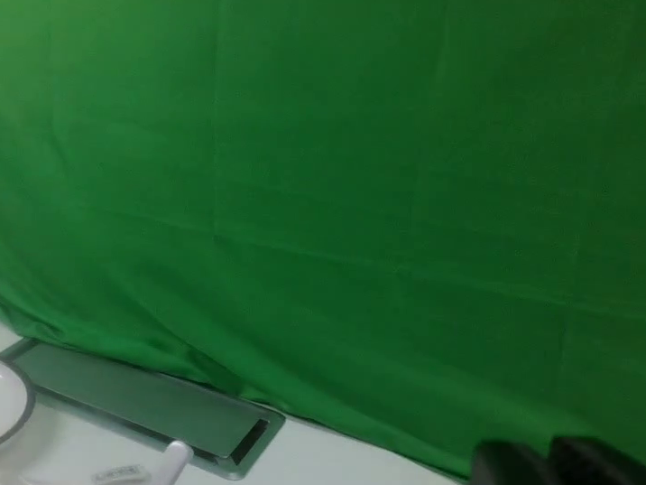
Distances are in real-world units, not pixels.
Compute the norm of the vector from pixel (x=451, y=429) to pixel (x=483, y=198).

about 219 millimetres

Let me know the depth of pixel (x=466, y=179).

about 694 millimetres

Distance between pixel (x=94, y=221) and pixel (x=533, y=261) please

about 438 millimetres

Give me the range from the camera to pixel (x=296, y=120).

about 731 millimetres

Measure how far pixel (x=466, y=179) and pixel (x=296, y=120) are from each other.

about 156 millimetres

